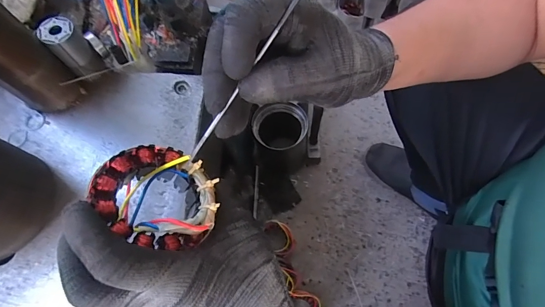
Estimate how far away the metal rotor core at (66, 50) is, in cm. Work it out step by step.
Edge pixels: (46, 18), (99, 72)
Real size ~ 9.0 cm
Apparent size = sqrt((99 - 46)**2 + (72 - 18)**2) = 76 px
Focal length ~ 340 px
Depth = focal length * real size / apparent size = 340 * 9.0 / 76 = 40.3 cm
